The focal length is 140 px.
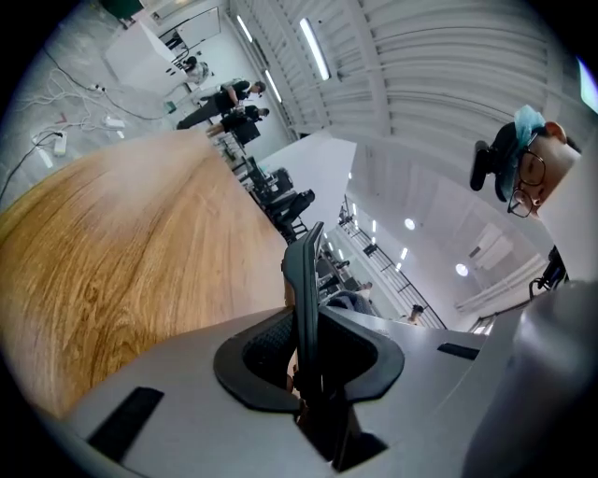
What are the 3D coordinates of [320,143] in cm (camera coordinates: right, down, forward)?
(45.0, -230.9, 307.2)

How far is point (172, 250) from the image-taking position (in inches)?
6.05

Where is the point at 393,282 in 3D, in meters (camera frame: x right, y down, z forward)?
(3.923, 1.939, 5.326)

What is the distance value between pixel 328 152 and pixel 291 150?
1.123 metres

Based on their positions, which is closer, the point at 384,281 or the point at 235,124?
the point at 235,124

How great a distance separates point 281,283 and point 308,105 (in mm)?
4667

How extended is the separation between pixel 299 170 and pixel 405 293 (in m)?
6.067

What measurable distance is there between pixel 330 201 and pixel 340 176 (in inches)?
36.22

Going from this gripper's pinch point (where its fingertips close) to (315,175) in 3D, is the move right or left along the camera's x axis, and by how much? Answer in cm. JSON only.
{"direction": "right", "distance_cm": 35.0}

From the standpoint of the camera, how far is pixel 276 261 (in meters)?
0.619

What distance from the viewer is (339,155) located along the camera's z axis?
3661 mm

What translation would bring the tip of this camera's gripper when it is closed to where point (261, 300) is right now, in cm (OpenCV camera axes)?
(-10.7, 9.7, 20.6)

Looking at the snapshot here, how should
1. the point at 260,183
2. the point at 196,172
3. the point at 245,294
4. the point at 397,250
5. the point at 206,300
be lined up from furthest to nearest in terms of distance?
the point at 397,250, the point at 260,183, the point at 196,172, the point at 245,294, the point at 206,300

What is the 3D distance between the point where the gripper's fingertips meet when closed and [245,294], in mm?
214

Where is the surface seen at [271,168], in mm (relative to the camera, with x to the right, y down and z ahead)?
(-697, -1551, 2950)

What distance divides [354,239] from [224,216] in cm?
696.9

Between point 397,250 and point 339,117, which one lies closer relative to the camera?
point 339,117

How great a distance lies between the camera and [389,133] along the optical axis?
5.477 ft

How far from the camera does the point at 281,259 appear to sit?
0.737 meters

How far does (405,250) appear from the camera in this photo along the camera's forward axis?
5.481 m

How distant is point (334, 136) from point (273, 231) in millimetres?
3041

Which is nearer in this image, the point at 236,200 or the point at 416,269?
the point at 236,200

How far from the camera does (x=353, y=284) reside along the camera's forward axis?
157.4 centimetres

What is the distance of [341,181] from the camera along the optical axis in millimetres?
4492

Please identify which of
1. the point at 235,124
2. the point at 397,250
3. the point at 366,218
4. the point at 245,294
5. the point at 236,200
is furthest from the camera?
the point at 366,218

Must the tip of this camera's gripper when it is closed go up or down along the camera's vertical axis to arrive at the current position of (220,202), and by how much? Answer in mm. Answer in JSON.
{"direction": "up", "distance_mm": 162}

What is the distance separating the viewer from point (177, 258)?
0.156 metres
